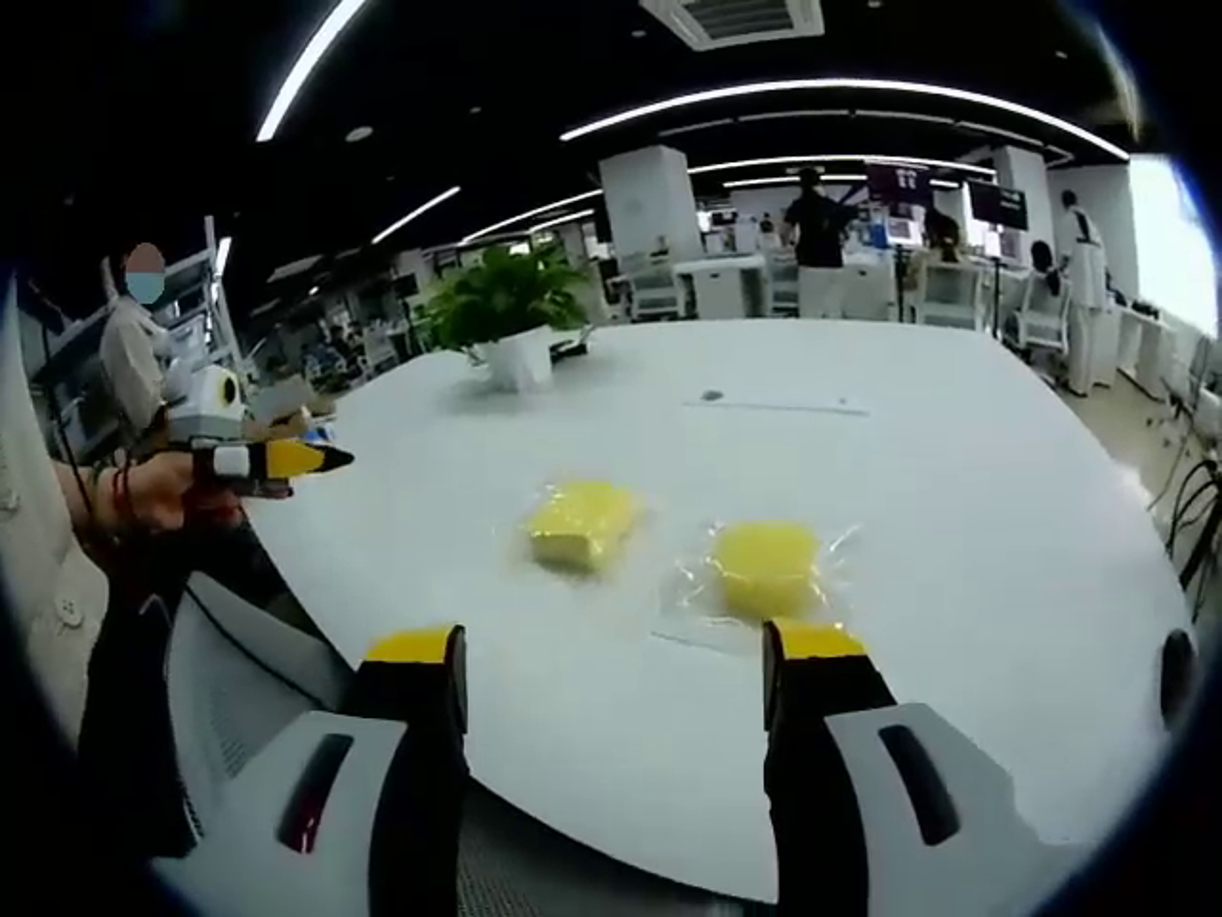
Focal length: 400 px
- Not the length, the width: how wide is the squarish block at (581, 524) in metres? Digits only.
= 0.091
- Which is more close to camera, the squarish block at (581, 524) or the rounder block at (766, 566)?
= rounder block
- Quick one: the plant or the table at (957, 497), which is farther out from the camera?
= plant
